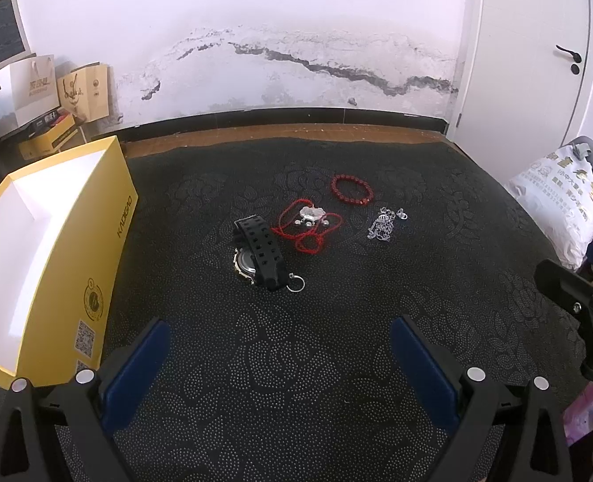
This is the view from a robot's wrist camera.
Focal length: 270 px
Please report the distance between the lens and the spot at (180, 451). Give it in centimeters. Close to 15.0 centimeters.
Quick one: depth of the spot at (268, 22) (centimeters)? 110.0 centimeters.
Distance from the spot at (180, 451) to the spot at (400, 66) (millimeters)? Around 1908 millimeters.
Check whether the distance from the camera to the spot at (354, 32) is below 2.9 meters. Yes
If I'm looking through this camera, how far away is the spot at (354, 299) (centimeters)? 26.2 centimeters, roughly.
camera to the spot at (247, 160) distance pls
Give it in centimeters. That's 42.7 centimeters.
